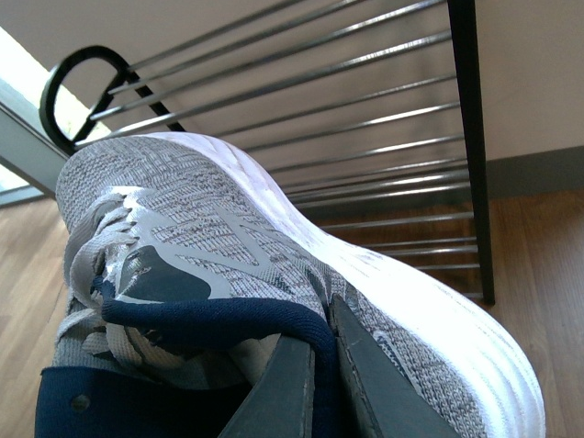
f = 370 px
Compared with the spot at pixel (114, 301), is the spot at pixel (224, 233) closer to the camera? Yes or no?
No
What's the depth of the spot at pixel (273, 311) in this frame? Reply in plain English.
Approximately 3.1 inches.
Next: the spot at pixel (266, 409) or the spot at pixel (339, 341), which is closer to the camera? Reply in plain English.
The closer one is the spot at pixel (266, 409).
depth of the spot at pixel (317, 323)
Reply in plain English.
Maybe 3.1 inches.
I'd like the distance from the camera to the spot at pixel (364, 281). Reply in plain English.
Maybe 5.0 inches.
